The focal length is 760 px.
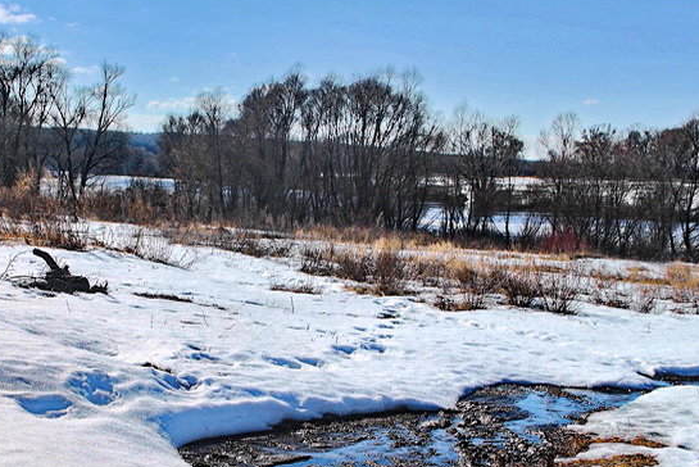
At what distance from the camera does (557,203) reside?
39.5 m

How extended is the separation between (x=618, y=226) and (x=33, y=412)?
3517 cm

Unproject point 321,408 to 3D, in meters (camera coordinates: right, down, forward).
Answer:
(-0.24, 1.53, 6.59)

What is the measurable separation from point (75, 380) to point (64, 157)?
52.7 metres

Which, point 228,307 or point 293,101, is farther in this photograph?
point 293,101

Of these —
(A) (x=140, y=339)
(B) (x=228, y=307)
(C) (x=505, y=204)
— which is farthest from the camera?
(C) (x=505, y=204)

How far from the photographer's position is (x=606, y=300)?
49.7ft

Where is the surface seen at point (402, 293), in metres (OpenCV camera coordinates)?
(0.93, 1.09, 14.11)

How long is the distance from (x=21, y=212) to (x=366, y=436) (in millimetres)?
12066

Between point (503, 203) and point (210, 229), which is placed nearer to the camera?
point (210, 229)

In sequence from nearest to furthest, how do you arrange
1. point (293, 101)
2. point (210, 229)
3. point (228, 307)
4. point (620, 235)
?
point (228, 307), point (210, 229), point (620, 235), point (293, 101)

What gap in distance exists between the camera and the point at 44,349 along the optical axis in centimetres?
612

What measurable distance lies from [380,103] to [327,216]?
932cm

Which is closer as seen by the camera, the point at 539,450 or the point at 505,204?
the point at 539,450

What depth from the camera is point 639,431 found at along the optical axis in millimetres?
6483

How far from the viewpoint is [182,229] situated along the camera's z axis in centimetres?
2041

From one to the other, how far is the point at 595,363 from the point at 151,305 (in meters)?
5.40

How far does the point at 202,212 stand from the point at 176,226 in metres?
8.92

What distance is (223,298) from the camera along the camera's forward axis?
11.1 m

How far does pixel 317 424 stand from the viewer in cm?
633

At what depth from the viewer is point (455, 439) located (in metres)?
6.20

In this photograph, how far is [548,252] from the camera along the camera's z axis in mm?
28230

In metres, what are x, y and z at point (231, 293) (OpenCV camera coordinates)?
(-1.84, 0.92, 11.76)
